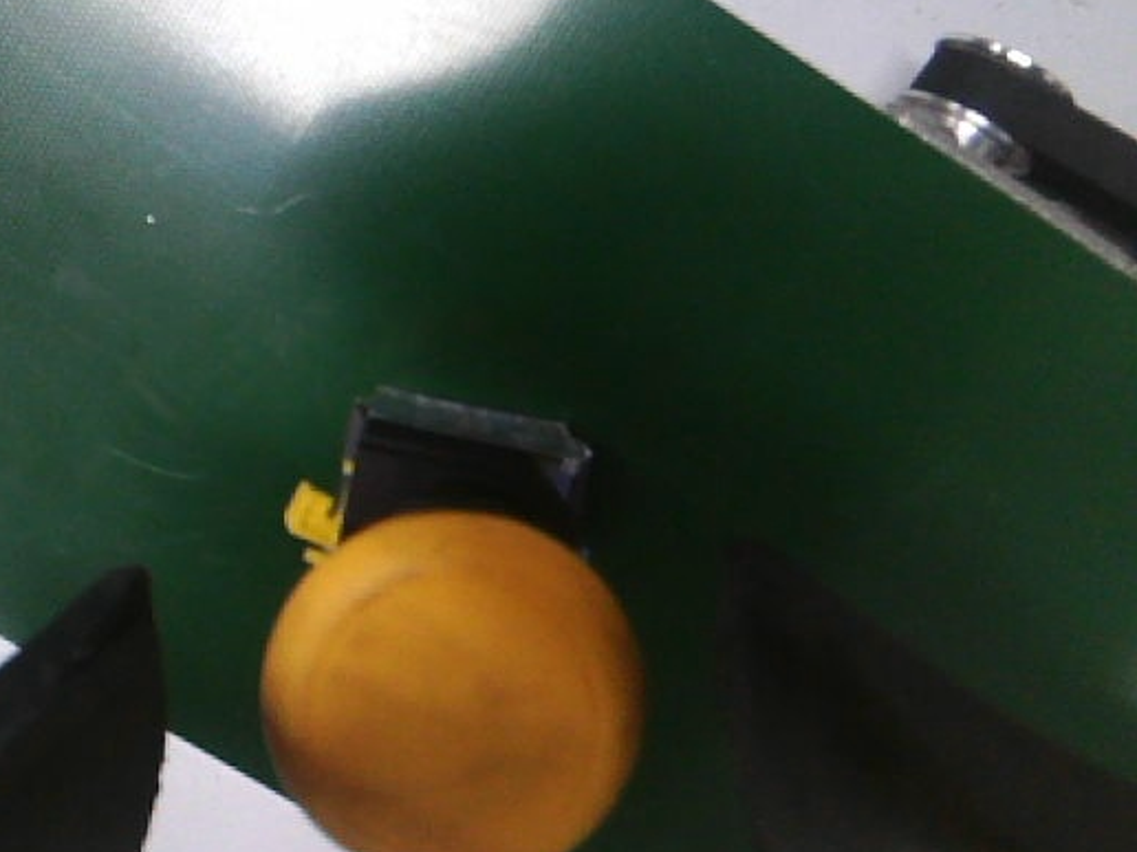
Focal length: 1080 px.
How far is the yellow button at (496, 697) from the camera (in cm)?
11.4
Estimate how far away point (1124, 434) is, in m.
0.176
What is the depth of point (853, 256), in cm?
17.1
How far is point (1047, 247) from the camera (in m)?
0.171
